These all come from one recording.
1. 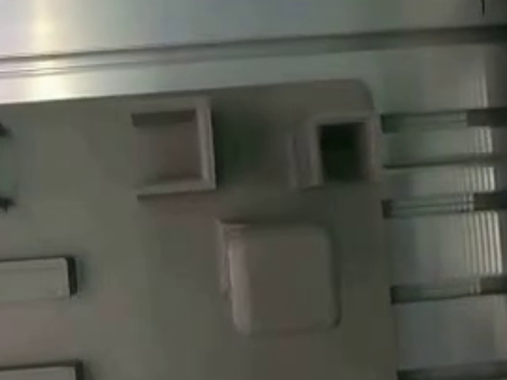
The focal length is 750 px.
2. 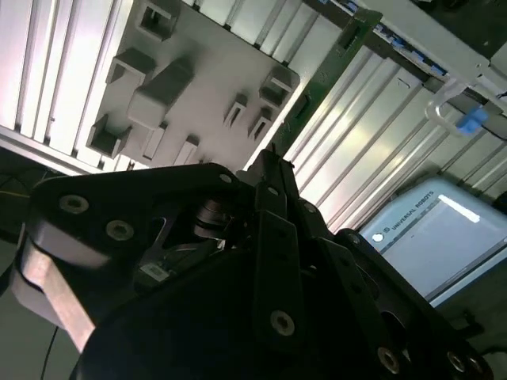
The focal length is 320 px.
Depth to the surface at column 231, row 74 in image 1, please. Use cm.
34.7
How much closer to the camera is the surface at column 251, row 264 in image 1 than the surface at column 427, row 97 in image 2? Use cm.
19.4
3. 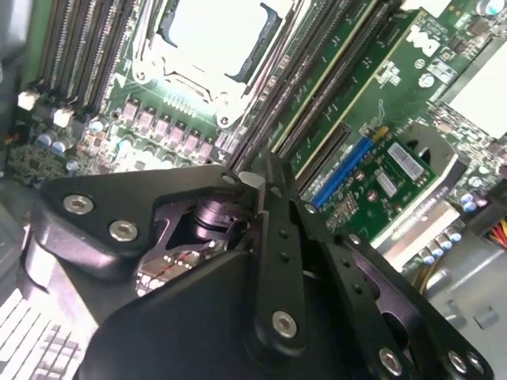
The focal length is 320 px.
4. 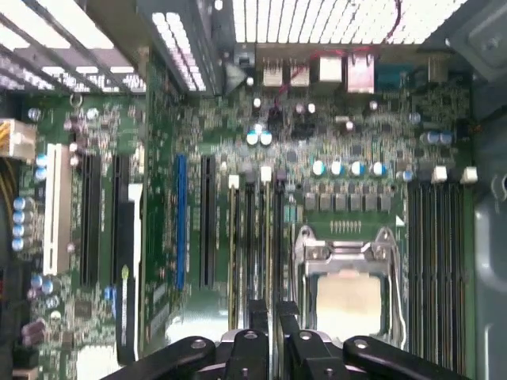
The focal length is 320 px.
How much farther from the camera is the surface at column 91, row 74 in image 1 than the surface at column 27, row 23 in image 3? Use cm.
16.9
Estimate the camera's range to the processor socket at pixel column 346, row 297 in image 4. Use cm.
20.9
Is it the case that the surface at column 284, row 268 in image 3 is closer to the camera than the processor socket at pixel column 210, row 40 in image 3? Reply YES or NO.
YES.
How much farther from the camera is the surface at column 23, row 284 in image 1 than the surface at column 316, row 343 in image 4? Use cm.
21.2
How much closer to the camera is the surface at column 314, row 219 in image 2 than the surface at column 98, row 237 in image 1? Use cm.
20.4
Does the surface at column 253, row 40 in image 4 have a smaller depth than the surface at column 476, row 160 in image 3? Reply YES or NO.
YES.
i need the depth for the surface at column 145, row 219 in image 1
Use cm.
33.3
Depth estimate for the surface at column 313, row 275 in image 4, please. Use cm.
21.2
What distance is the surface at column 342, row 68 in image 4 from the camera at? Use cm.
19.7
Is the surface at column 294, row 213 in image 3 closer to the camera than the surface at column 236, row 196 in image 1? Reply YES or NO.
YES.
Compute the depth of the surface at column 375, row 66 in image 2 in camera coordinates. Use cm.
37.7
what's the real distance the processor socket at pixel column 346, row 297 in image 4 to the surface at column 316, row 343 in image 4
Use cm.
11.3
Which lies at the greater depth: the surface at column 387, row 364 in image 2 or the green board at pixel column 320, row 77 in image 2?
green board at pixel column 320, row 77 in image 2
